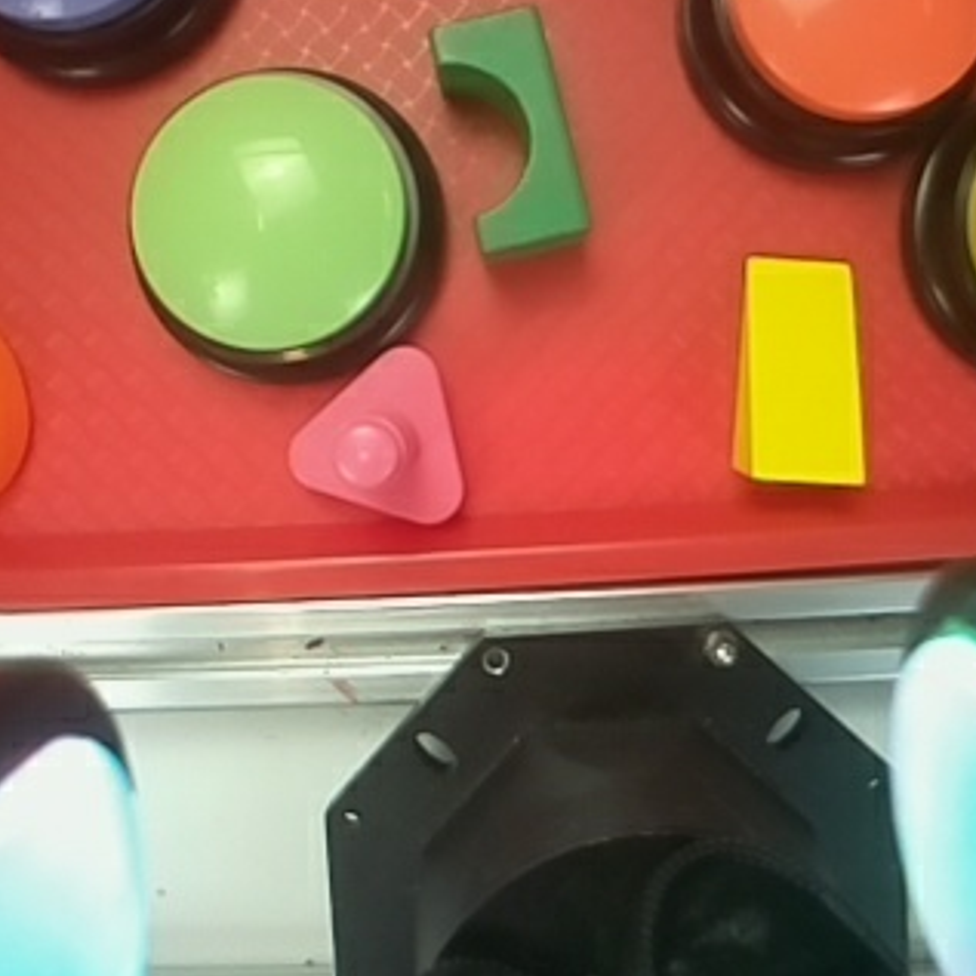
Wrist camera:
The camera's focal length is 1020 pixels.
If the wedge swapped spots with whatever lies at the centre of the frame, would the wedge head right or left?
Left
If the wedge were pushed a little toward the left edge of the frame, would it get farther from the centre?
No
